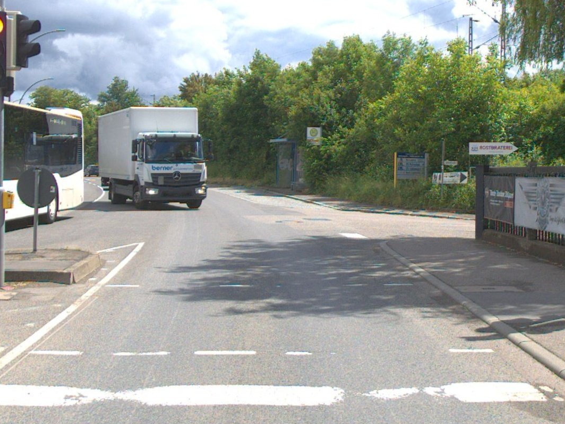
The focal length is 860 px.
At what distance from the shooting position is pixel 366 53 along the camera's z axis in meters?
48.0

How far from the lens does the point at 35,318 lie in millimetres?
8674

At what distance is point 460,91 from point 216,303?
27129mm

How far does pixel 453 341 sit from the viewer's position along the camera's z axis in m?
7.49

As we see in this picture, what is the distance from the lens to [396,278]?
1134cm

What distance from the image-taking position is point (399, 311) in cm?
892

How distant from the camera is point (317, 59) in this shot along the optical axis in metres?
50.5

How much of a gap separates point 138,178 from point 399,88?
42.3ft

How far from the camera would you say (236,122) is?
62981 millimetres

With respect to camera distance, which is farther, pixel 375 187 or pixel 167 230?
pixel 375 187

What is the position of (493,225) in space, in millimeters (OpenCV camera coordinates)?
(4163, 244, 16856)

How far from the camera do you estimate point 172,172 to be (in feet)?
98.6

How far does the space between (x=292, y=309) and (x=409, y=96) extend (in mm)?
29182

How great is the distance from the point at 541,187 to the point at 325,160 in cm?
3147

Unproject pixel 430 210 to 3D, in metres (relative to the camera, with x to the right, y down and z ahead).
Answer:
(5.72, -0.05, 33.04)

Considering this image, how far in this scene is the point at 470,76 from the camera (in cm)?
3468

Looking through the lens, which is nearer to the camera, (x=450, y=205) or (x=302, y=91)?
(x=450, y=205)

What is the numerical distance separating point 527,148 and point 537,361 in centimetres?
3147

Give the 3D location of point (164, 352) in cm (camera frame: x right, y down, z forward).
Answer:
(-96, 108, 708)

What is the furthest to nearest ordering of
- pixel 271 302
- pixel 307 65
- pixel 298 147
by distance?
1. pixel 307 65
2. pixel 298 147
3. pixel 271 302

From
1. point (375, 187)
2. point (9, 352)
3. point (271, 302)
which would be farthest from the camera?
point (375, 187)

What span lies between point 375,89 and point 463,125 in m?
6.21

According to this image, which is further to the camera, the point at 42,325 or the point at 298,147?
the point at 298,147
